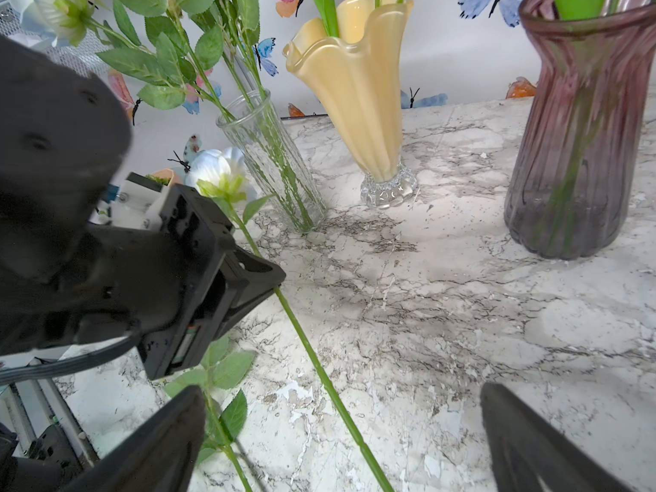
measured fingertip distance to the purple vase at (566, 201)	27.5 cm
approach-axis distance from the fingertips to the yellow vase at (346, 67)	26.5 cm
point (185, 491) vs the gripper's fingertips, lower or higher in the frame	lower
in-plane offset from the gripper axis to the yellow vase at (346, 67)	0.8 cm right and 10.4 cm up
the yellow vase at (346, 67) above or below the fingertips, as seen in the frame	above
